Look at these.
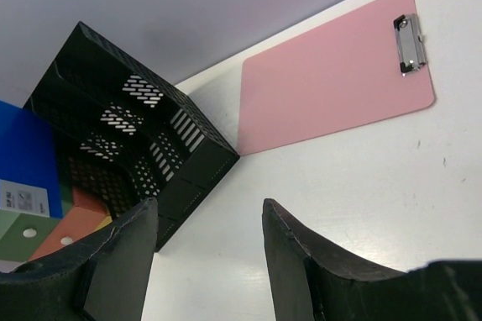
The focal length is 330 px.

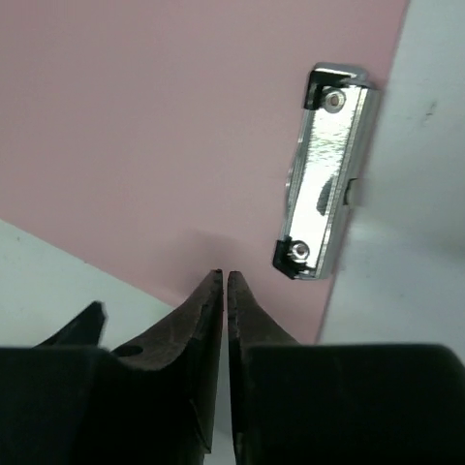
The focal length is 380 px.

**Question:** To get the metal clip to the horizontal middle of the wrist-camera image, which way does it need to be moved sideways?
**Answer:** left

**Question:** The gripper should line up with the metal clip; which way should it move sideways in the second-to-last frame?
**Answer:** right

